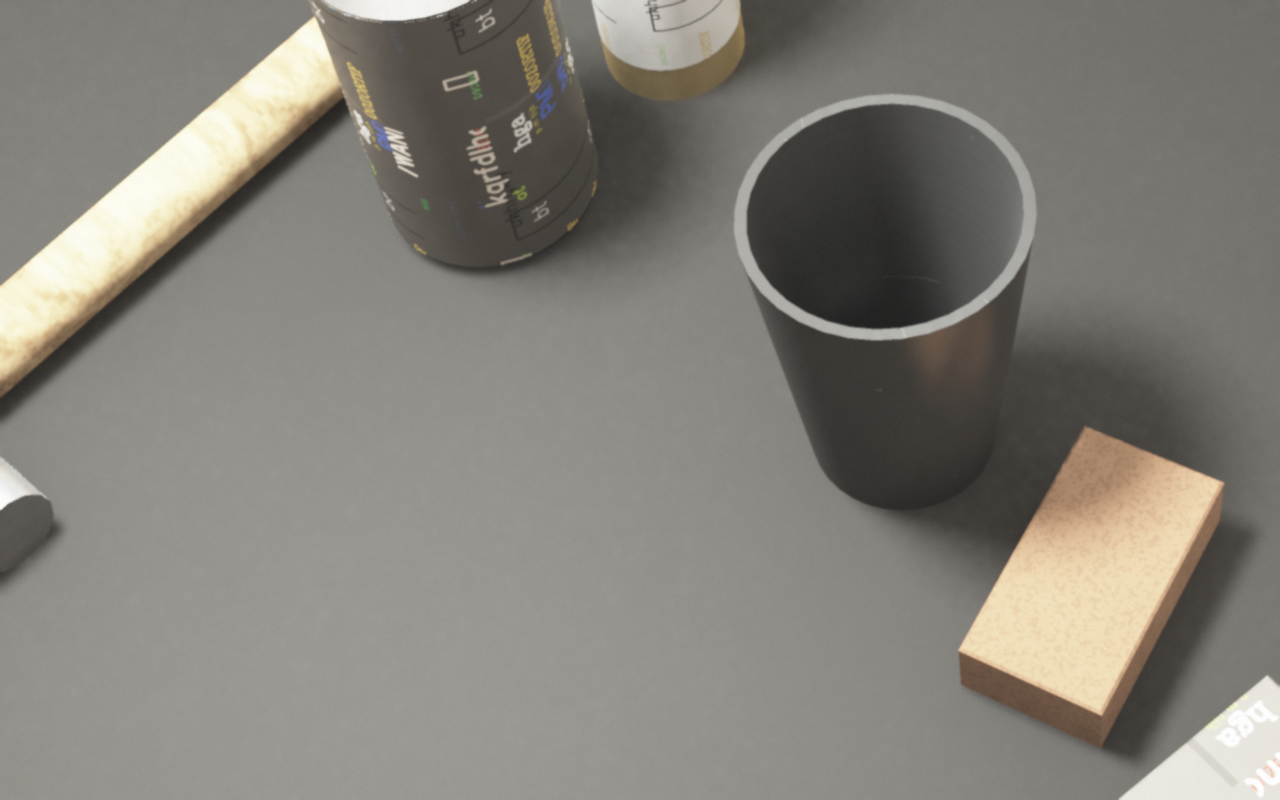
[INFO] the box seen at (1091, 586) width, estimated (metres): 0.04
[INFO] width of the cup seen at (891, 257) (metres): 0.07
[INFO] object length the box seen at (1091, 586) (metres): 0.08
